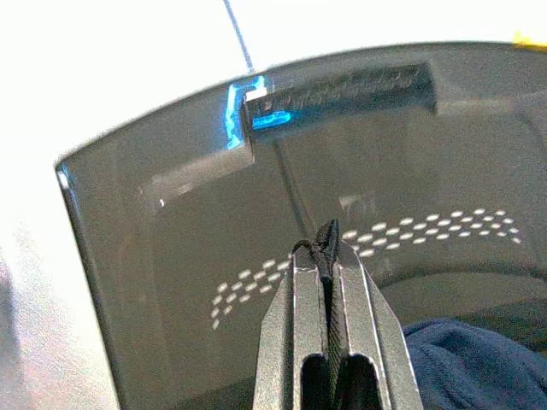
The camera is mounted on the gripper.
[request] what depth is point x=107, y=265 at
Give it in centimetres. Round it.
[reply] Looks like 28 centimetres.
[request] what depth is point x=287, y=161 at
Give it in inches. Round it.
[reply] It's about 11 inches away.
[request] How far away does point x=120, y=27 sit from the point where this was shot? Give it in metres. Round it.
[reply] The depth is 0.44 metres.
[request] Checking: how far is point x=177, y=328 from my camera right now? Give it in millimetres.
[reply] It's 290 millimetres away.
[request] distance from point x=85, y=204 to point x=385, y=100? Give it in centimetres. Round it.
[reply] Close to 26 centimetres.
